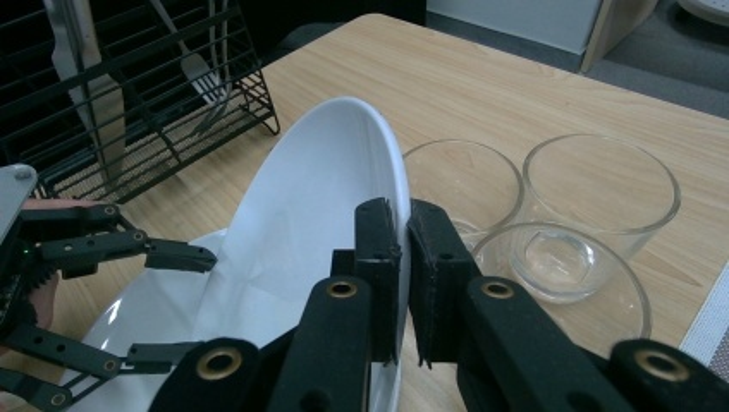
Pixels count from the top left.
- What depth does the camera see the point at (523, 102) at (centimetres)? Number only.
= 37.8
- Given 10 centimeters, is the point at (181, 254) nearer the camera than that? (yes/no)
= No
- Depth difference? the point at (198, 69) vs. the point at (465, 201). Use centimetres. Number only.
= 9.7
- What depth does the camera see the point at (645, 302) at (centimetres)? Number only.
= 15.0
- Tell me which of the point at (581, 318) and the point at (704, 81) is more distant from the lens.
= point at (704, 81)
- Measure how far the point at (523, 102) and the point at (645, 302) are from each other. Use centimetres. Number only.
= 27.5
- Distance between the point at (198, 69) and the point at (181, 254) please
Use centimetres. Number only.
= 21.7
